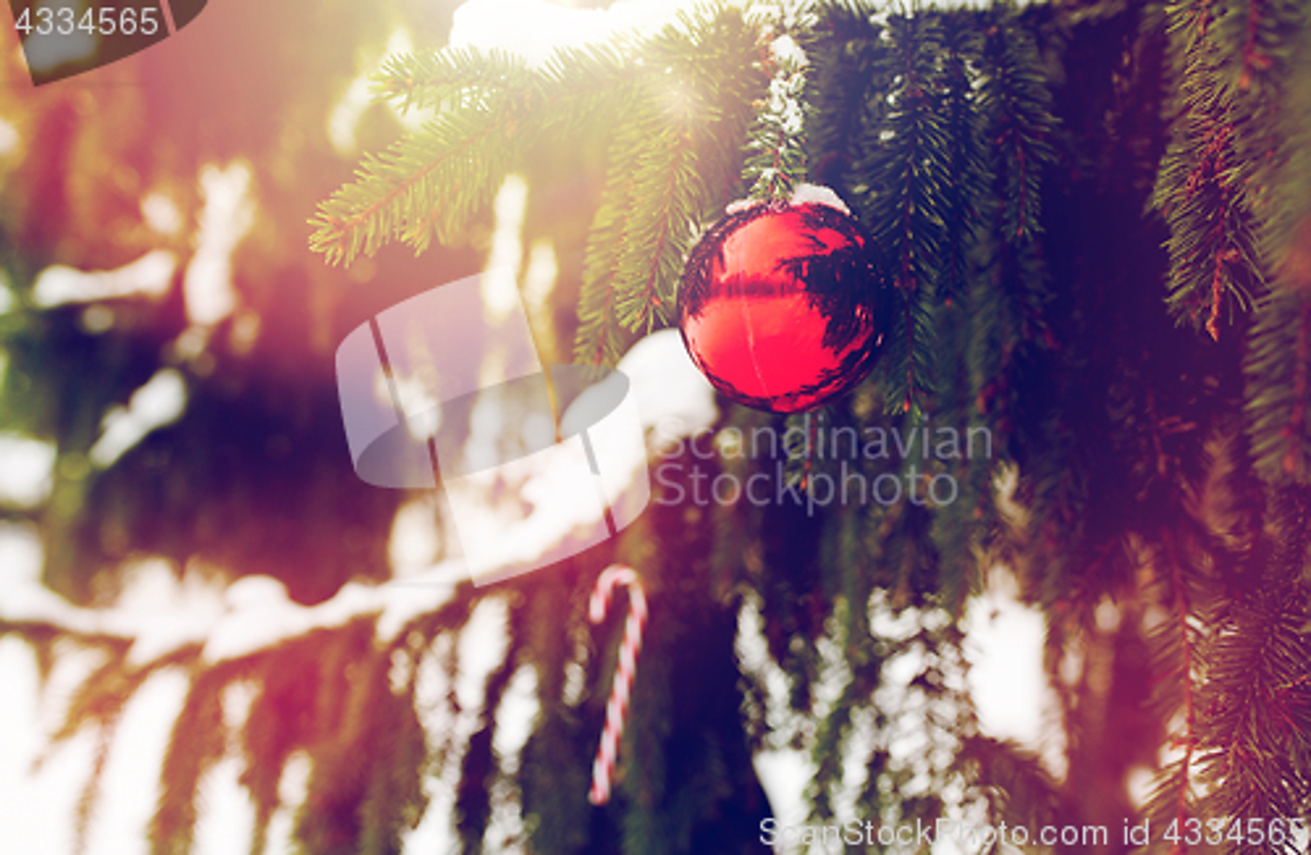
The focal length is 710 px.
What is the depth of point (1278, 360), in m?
0.23
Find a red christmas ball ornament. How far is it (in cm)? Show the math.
Pixel: (782, 305)
Edge pixels: (756, 407), (814, 203)
Apparent size = √((814 − 756)² + (407 − 203)²) = 212 px
Actual size ≈ 7.8 cm
Distance from the camera = focal length × actual size / apparent size = 710 × 7.8 / 212 = 26.1 cm
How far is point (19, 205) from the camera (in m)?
0.51
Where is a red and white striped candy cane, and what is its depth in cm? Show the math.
Pixel: (620, 675)
Edge pixels: (604, 803), (625, 567)
Apparent size = √((625 − 604)² + (803 − 567)²) = 237 px
Actual size ≈ 13.8 cm
Distance from the camera = focal length × actual size / apparent size = 710 × 13.8 / 237 = 41.3 cm
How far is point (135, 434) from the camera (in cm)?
51.2
